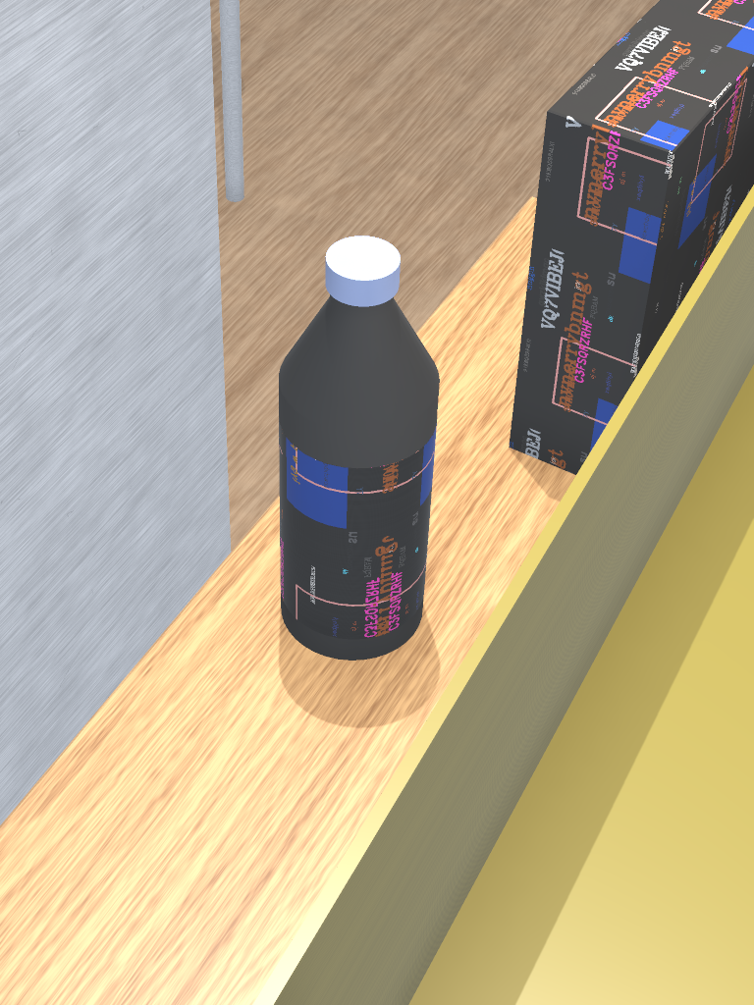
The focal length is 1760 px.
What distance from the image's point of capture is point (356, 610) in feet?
2.621

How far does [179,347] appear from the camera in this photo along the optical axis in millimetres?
1280

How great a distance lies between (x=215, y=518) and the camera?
144.9 cm

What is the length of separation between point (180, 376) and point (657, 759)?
617mm

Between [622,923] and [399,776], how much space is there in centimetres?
20.1

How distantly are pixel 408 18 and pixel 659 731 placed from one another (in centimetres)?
249.0

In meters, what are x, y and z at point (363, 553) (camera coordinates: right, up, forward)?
(-0.006, -0.022, 0.773)

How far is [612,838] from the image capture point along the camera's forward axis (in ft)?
2.468

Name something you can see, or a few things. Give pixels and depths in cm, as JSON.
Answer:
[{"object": "bottle", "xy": [356, 462], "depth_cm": 73.5}]

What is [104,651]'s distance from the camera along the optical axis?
1.349 m

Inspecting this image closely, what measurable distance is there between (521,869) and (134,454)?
0.616 m

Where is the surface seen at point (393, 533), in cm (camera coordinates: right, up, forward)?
(0.7, -1.4, 77.0)

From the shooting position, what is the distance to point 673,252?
2.726ft

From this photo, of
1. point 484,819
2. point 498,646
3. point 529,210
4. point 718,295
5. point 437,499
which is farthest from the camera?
point 529,210

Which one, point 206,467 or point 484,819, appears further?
point 206,467

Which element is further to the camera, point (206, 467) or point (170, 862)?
point (206, 467)

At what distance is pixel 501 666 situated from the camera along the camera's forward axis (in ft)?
2.090

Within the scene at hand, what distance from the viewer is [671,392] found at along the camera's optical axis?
0.769 m
